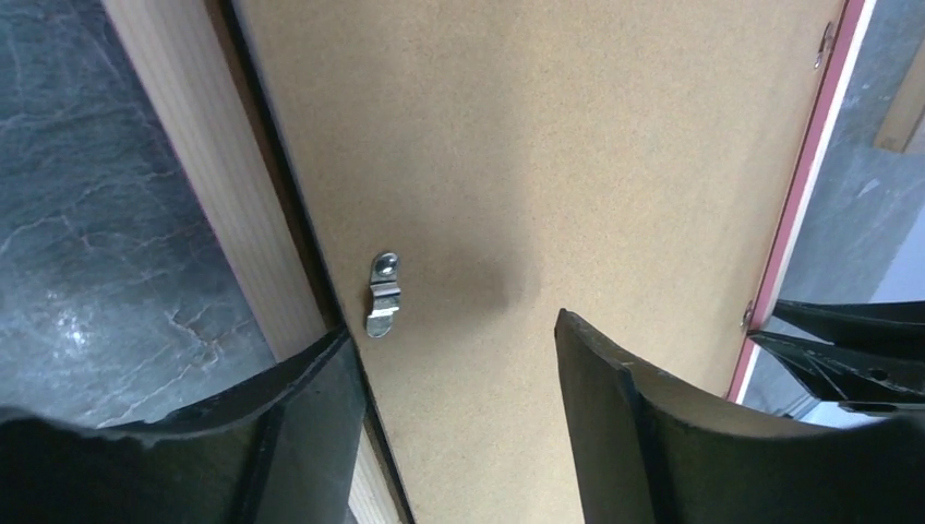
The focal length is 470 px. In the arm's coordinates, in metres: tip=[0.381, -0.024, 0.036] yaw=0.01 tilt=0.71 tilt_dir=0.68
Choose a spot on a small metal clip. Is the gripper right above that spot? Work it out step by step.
Small metal clip: at (382, 295)
Going straight down, the gripper lands at: (441, 303)
Gap right in the image ≈ -0.021 m
Gap up in the image ≈ 0.010 m
Image right, in the arm's axes = (cos(yaw), sin(yaw)) = (cos(0.01), sin(0.01)) = (1.000, 0.010)
Image up, in the arm's axes = (-sin(yaw), cos(yaw)) = (-0.010, 1.000)
Move = gap right * image right + gap up * image up = -0.021 * (1.000, 0.010) + 0.010 * (-0.010, 1.000) = (-0.021, 0.010) m
Target = tip + move = (0.381, -0.024) + (-0.021, 0.010) = (0.360, -0.014) m
Distance to move = sqrt((-0.021)^2 + 0.010^2) = 0.023 m
Lined up (within 0.02 m)? 0.023 >= 0.02, so no
